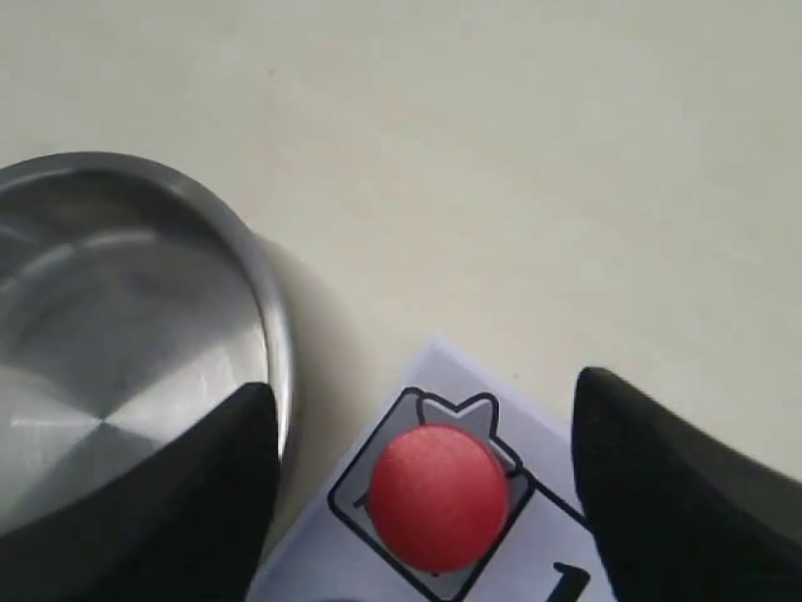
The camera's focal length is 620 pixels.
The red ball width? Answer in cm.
Probably around 3.3 cm.
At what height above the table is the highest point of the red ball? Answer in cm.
It reaches 5.6 cm.
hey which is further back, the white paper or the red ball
The white paper is the farther one.
